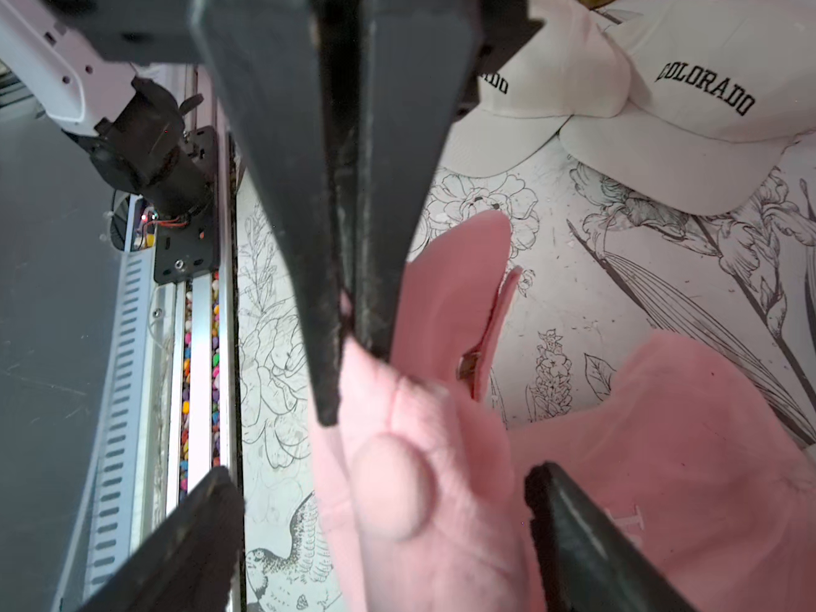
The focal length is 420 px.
Operator: Find: distance between gripper tips and the cream baseball cap at (752,67). A rough figure will do.
Robot: roughly 17 in
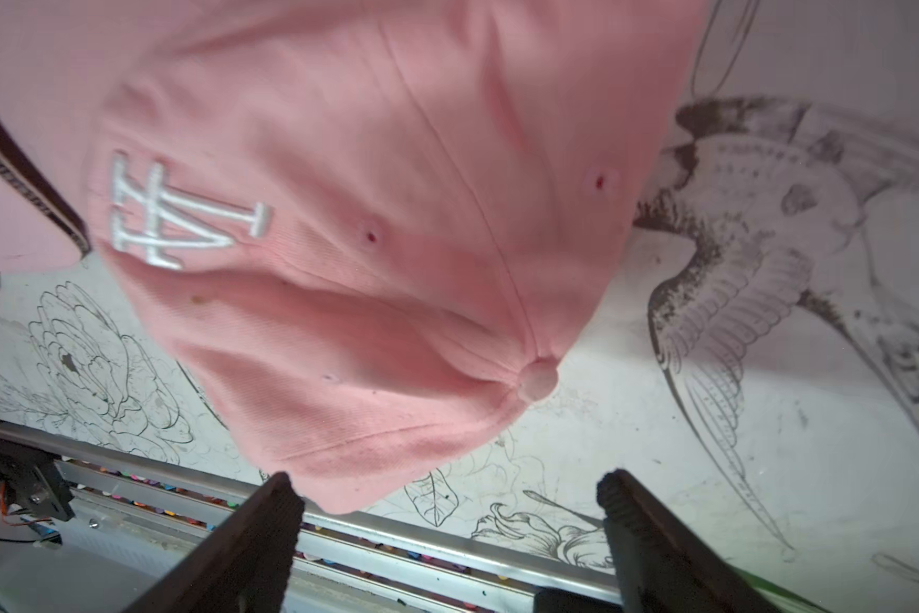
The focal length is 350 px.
Operator: Find: distance between gripper tips and the pink cap at (371,163). A rough figure will do.
Robot: roughly 3 in
